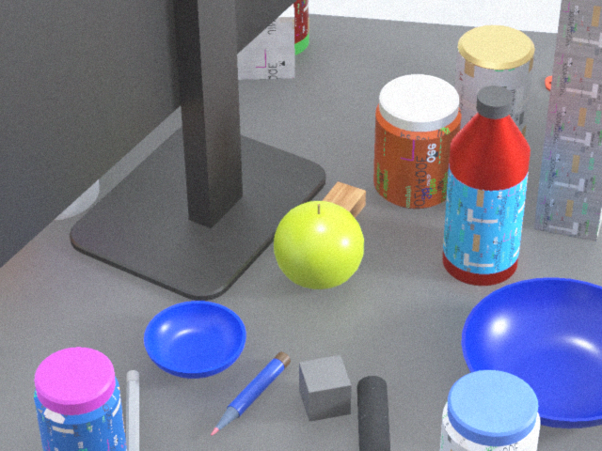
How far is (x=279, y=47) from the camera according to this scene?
162.7 centimetres

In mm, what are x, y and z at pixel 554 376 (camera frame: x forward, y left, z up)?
(1318, -214, -127)

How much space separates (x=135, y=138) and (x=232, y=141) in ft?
0.417

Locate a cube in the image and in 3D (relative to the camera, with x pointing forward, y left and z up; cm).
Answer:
[324, 388], at (126.6, -1.9, -13.2)

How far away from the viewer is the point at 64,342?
1.358 meters

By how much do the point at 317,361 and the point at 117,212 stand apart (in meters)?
0.291

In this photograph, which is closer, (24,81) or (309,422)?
(24,81)

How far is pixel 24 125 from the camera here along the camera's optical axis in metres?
1.184

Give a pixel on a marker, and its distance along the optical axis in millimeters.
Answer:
[253, 390], 1296 millimeters

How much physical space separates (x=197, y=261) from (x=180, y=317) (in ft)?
0.252

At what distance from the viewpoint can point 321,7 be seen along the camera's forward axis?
3.303 m

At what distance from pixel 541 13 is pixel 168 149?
1.881m

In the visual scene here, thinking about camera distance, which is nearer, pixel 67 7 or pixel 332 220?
pixel 67 7

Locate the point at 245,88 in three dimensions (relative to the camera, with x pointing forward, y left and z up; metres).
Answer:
(1.641, 0.058, 0.144)

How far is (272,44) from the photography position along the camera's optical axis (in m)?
1.625

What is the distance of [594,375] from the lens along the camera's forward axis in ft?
4.325

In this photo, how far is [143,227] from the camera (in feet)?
4.782

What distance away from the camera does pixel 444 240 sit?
1.413 m

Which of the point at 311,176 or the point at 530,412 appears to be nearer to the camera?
the point at 530,412
